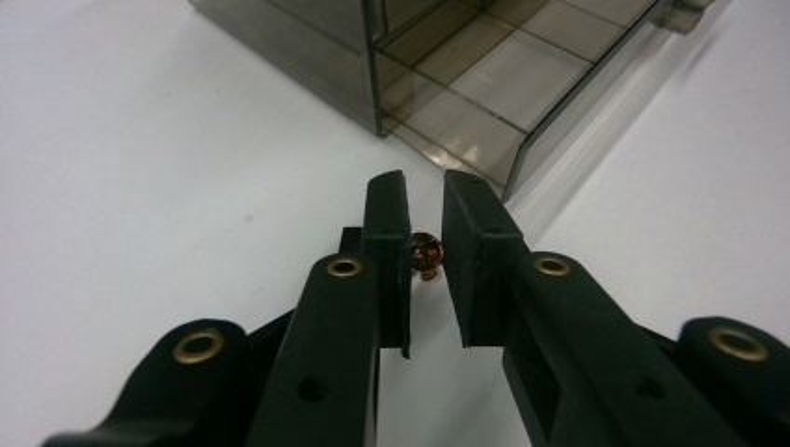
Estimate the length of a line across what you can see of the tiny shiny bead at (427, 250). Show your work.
True size ~ 1.2 cm
Opposite edges: (427, 233), (427, 280)
Apparent size = 280 - 233 = 47 px
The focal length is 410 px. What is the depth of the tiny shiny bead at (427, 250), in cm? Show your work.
Depth = focal length * true size / apparent size = 410 * 1.2 / 47 = 10.5 cm
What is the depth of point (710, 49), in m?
0.16
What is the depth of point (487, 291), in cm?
8.0
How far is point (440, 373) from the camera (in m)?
0.11
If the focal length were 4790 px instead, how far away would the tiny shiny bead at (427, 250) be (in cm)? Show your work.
Depth = focal length * true size / apparent size = 4790 * 1.2 / 47 = 122.3 cm
